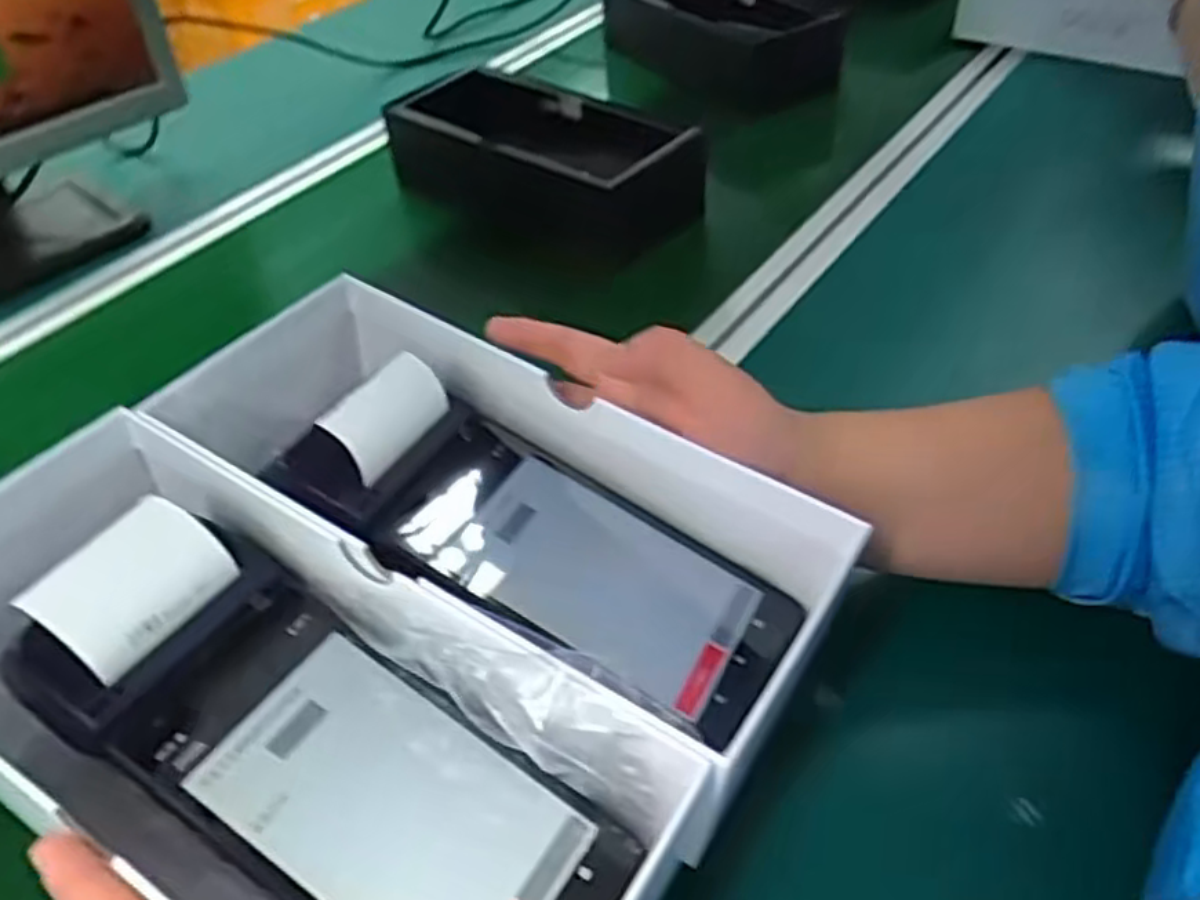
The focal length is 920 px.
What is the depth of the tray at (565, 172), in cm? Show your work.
Opposite edges: (384, 109), (705, 206)
Physical size ≈ 28.0 cm
Size in pixels = √((705 − 384)² + (206 − 109)²) = 335 px
Distance = focal length × physical size / size in pixels = 920 × 28.0 / 335 = 76.9 cm
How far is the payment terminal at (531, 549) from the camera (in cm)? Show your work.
Opposite edges: (323, 411), (760, 694)
Physical size ≈ 21.7 cm
Size in pixels = √((760 − 323)² + (694 − 411)²) = 521 px
Distance = focal length × physical size / size in pixels = 920 × 21.7 / 521 = 38.3 cm
